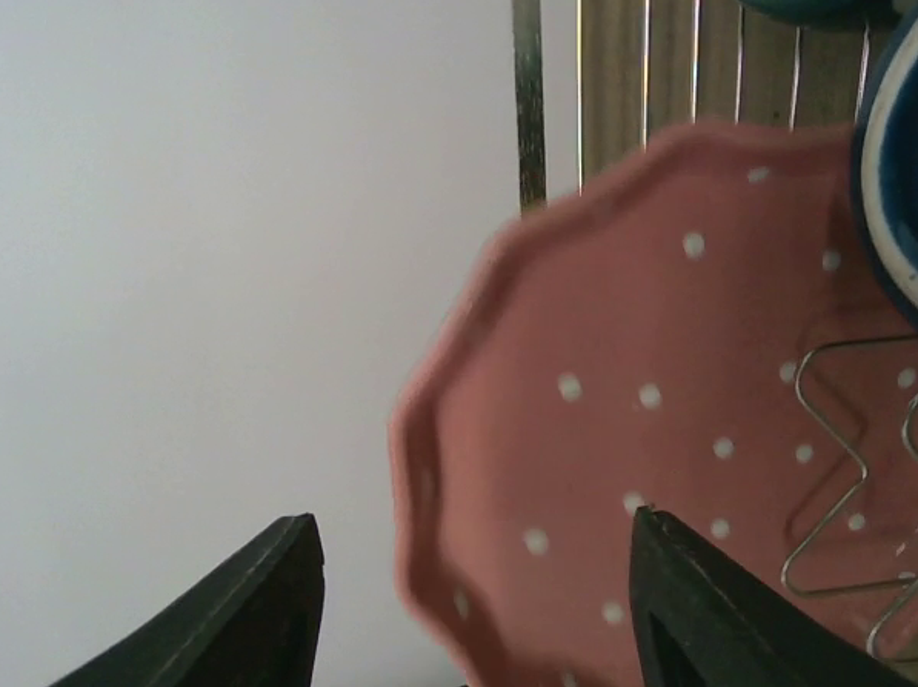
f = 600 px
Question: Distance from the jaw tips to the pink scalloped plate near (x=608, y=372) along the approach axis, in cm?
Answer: That'd be 9.1cm.

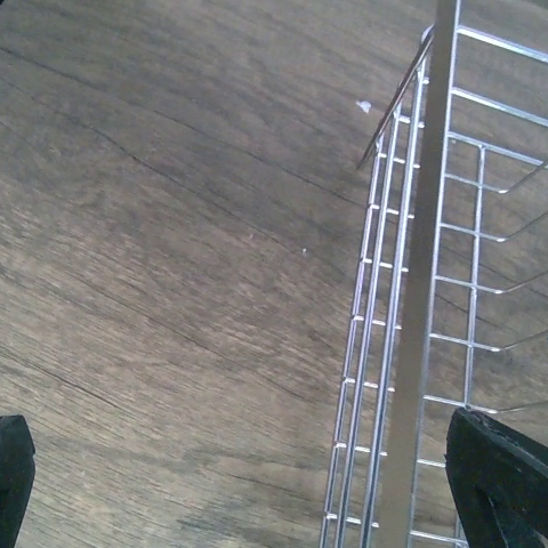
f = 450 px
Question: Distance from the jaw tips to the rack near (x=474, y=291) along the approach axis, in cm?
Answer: That'd be 16.3cm.

